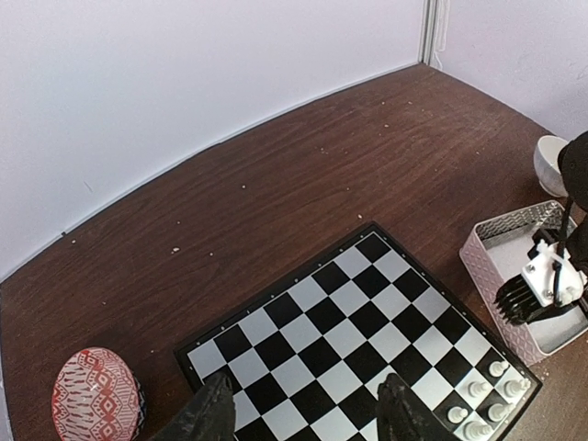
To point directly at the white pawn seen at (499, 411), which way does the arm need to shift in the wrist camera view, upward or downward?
Down.

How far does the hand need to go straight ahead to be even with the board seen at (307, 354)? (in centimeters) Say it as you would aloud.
Fifteen centimetres.

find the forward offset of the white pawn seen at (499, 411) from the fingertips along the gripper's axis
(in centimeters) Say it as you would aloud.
Seven centimetres.

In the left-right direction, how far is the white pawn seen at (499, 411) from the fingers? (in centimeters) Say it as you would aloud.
Nineteen centimetres right.

